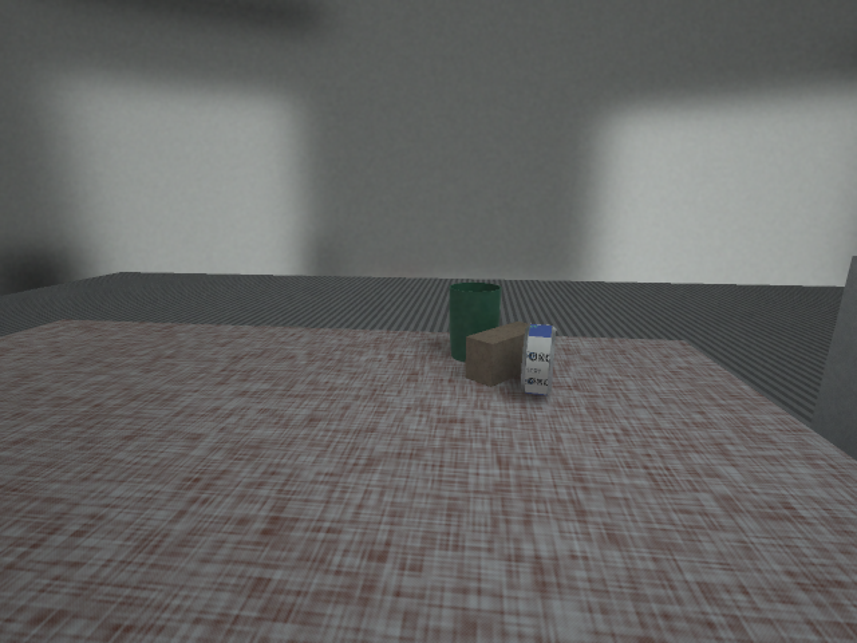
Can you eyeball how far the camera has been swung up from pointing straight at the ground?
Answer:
About 75 degrees.
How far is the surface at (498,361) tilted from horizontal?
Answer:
About 90 degrees.
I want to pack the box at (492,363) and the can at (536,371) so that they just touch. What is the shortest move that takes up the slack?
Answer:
About 0.5 inches.
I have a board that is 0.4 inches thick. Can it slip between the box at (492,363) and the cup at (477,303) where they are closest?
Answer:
Yes.
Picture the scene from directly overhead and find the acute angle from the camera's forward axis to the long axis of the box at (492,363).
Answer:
About 47 degrees.
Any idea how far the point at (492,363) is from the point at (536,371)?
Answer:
About 2.7 inches.
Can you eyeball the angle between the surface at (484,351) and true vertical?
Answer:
About 0 degrees.
